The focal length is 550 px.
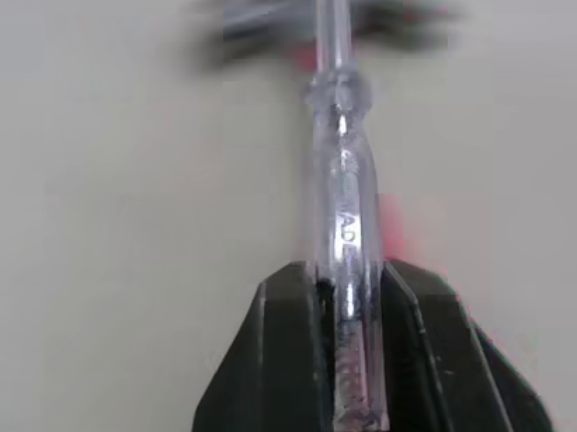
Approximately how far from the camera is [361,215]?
4.10 inches

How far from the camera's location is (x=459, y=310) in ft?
0.235

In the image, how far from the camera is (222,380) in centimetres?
6.5

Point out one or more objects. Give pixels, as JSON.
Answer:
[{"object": "clear screwdriver", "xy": [340, 192]}]

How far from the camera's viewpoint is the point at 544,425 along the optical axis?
0.058 metres

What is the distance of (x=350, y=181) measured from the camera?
10.8cm

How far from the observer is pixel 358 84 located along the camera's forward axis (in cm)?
12.3

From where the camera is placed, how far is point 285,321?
0.070m

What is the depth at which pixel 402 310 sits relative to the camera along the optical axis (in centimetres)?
7.5

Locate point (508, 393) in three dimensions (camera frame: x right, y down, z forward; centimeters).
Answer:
(2.5, 2.0, 6.0)

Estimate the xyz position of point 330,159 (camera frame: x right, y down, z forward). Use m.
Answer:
(0.009, -0.011, 0.113)
